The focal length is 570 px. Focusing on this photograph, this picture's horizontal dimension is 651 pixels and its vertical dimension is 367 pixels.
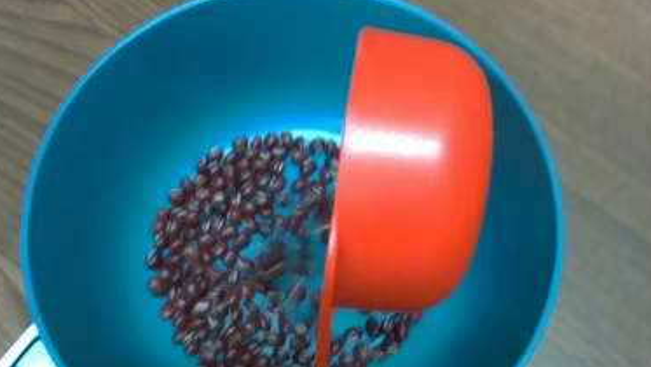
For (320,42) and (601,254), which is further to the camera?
(601,254)

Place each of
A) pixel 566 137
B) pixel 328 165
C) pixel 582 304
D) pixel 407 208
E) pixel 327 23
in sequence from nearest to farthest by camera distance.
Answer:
pixel 407 208 → pixel 327 23 → pixel 328 165 → pixel 582 304 → pixel 566 137

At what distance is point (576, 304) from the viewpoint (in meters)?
0.27

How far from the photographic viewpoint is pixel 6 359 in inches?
9.15

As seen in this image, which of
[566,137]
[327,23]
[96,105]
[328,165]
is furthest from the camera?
[566,137]

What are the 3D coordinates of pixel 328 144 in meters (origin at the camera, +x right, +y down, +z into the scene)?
(0.002, -0.017, 0.249)

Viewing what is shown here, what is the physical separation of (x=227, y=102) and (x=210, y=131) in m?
0.01

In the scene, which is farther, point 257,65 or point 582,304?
point 582,304

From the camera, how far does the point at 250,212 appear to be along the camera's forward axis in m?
0.24

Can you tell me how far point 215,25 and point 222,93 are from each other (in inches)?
1.28

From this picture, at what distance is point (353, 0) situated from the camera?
0.21 meters

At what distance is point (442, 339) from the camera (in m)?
0.21

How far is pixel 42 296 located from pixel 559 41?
11.84 inches

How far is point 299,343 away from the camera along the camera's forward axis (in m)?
0.21

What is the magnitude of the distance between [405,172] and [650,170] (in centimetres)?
25.6

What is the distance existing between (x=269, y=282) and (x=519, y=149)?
0.11 m

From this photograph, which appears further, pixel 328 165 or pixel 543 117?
pixel 543 117

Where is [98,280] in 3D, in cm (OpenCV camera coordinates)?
(-8.1, 3.5, 20.1)

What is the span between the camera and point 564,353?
0.26m

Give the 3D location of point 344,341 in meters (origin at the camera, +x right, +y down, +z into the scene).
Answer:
(0.008, 0.061, 0.216)

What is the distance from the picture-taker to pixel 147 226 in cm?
23.0

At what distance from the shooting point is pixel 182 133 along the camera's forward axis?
0.780 ft
